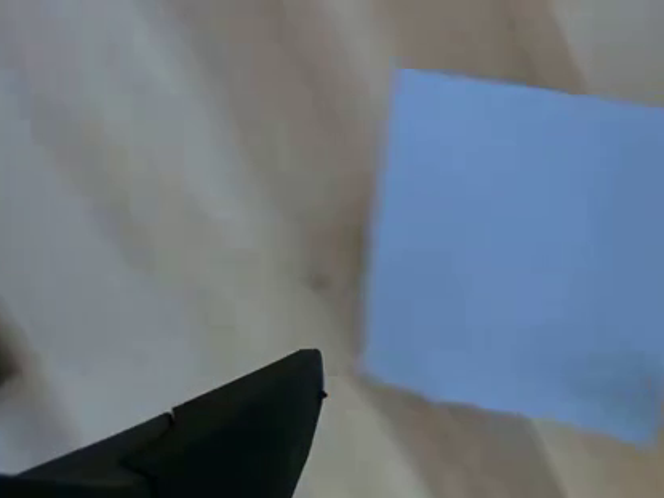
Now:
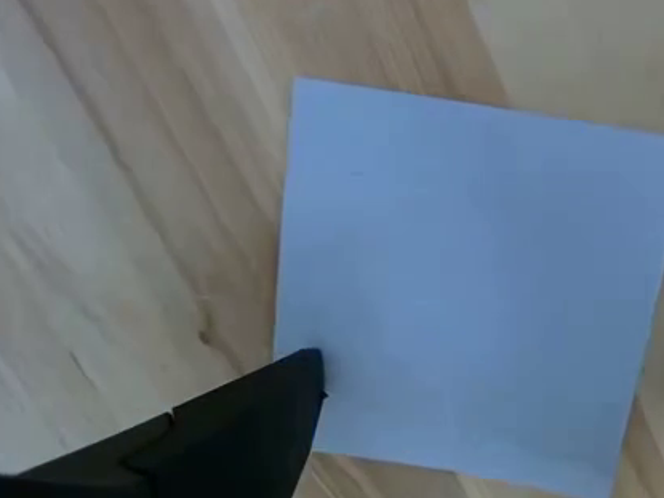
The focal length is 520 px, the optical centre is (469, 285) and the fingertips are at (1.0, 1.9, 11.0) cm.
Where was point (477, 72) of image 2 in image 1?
[555, 62]
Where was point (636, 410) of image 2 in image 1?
out of view
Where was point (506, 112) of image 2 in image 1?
[576, 97]
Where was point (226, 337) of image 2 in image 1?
[335, 285]
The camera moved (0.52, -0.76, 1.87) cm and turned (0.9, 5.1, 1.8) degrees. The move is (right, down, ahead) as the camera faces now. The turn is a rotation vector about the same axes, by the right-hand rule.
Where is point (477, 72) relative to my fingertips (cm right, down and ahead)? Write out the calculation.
In image 1: (555, 62)
Lens distortion: small
Without the rotation = (555, 62) rotated by (-0.9, -5.1, -1.8) degrees = (501, 72)
Disparity in x = 501 - 477 = 24 px
Pixels from centre = 501 - 469 = 32 px
Depth = (focal length * move right - pixels from centre * move ahead) / disparity = (520 * 0.52 - 32 * 1.87) / 24 = (270.4 - 59.84) / 24 = 210.56 / 24 = 8.8 cm
Right of the camera = (x - centre x) * depth / focal length = (477 - 469) * 8.8 / 520 = 0.1 cm
Down from the camera = (y - centre y) * depth / focal length = (72 - 285) * 8.8 / 520 = -3.6 cm
From the fingertips = (right, down, depth) - fingertips = (0.1, -3.6, 8.8) - (1.0, 1.9, 11.0) = (-0.9, -5.5, -2.2) cm
Is that point where the fingertips would close? no
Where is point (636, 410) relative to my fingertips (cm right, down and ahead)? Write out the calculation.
In image 1: out of view, so can't triangulate
Estimated depth ≈ 11.1 cm
Right of the camera = (x - centre x) * depth / focal length = (636 - 469) * 11.1 / 520 = 3.6 cm
Down from the camera = (y - centre y) * depth / focal length = (410 - 285) * 11.1 / 520 = 2.7 cm
From the fingertips = (right, down, depth) - fingertips = (3.6, 2.7, 11.1) - (1.0, 1.9, 11.0) = (2.6, 0.8, 0.1) cm
Is that point where the fingertips would close? maybe
